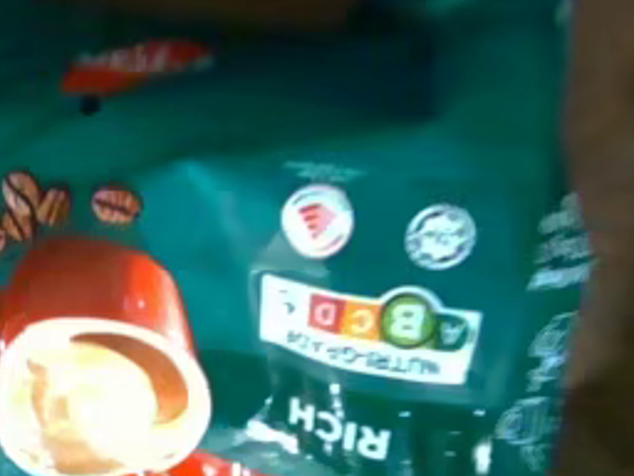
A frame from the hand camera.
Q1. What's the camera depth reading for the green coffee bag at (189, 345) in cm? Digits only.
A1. 18

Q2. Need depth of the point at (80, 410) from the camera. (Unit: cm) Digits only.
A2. 19

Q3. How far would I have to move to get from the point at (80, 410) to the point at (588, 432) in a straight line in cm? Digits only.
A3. 14

